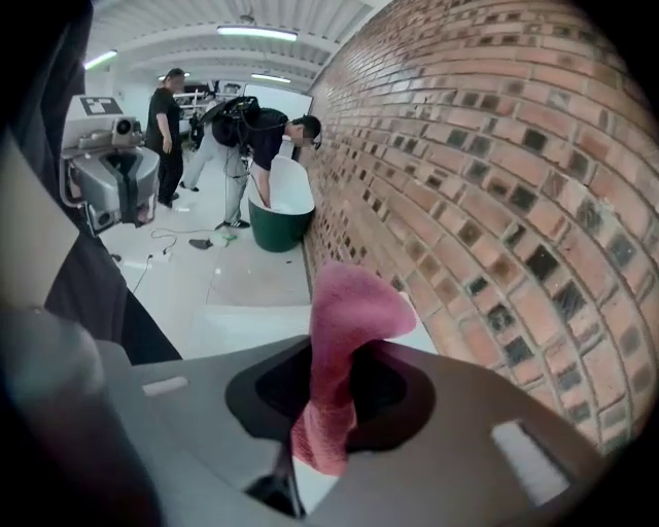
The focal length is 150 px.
Relative to the camera, pixel (204,296) sits at a depth of 37.9 inches.
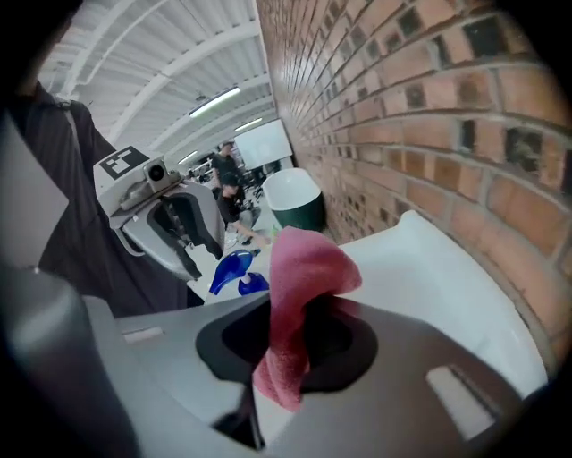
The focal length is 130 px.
Relative to the camera, pixel (364,232) sits at a depth of 22.6 inches.
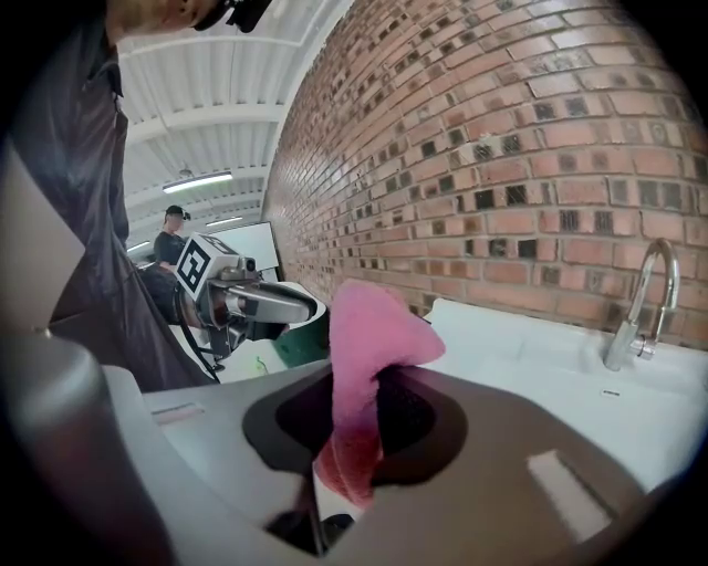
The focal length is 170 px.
Relative to the camera, pixel (293,331) sits at a depth of 46.3 inches.
